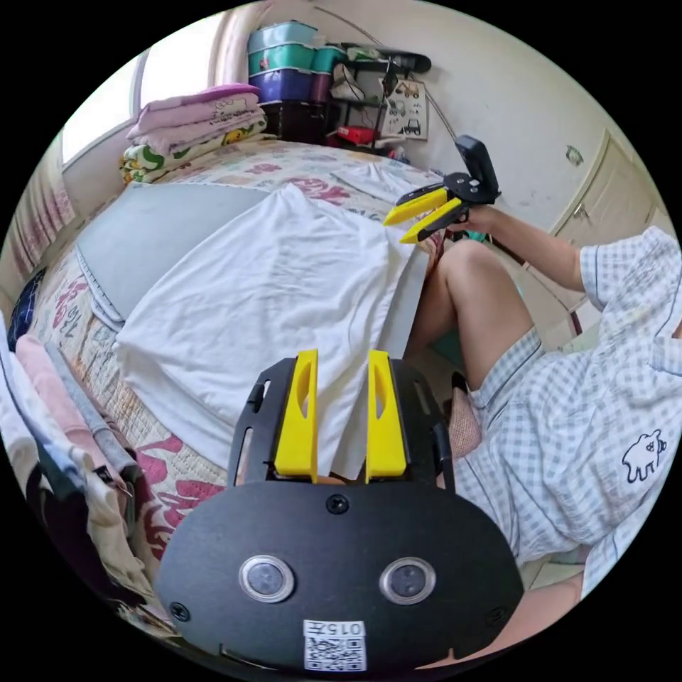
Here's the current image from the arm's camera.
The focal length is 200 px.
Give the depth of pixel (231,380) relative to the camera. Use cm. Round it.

Close to 22 centimeters.

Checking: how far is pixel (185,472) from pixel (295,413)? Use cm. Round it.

Around 25 centimeters, point to point.

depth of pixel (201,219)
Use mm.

Looks like 366 millimeters.

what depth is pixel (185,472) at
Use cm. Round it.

It's about 18 centimeters away.

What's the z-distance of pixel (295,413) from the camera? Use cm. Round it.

I'd say 8 centimeters.

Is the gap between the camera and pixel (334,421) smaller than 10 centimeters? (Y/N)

N

